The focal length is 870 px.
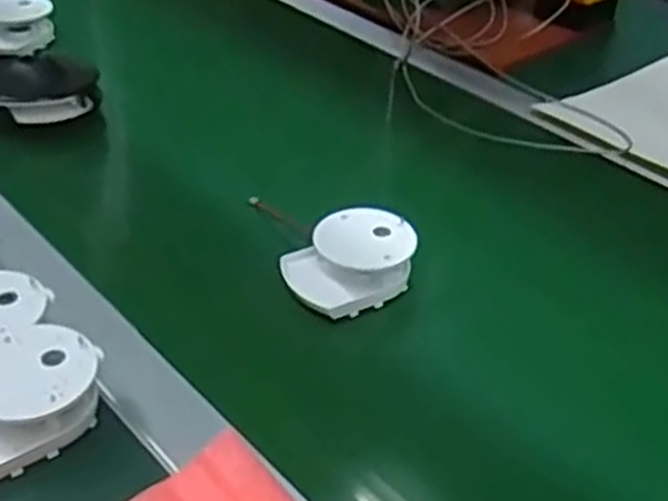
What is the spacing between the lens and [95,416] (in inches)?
17.68

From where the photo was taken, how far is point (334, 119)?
103.0cm

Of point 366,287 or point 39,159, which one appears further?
point 39,159

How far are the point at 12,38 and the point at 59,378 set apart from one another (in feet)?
1.71

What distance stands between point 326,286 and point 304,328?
562mm

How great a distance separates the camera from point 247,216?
3.552 ft

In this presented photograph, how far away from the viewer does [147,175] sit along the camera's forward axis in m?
1.10

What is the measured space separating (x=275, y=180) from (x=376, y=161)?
0.13 m

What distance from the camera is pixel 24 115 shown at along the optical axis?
68.1 centimetres

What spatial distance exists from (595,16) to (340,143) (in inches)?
12.60

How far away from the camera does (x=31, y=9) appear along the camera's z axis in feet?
2.77

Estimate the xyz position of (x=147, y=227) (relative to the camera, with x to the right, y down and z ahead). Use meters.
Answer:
(-0.232, -0.028, 1.105)

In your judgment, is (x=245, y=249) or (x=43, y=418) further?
(x=245, y=249)

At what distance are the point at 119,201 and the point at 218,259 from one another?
0.15 meters

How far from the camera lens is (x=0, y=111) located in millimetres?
683

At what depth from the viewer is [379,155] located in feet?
3.38

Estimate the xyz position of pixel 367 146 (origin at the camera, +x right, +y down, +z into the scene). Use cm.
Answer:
(3.9, -12.2, 103.2)

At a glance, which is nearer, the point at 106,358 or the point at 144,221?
the point at 106,358

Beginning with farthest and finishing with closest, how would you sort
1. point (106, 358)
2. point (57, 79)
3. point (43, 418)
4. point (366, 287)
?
point (57, 79) → point (366, 287) → point (106, 358) → point (43, 418)

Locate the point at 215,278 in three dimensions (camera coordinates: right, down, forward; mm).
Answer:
(-147, 35, 1097)

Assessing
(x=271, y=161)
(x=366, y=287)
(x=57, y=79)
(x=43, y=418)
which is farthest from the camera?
(x=271, y=161)

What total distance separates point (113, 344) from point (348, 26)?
56.0cm

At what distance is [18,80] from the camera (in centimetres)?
71.0
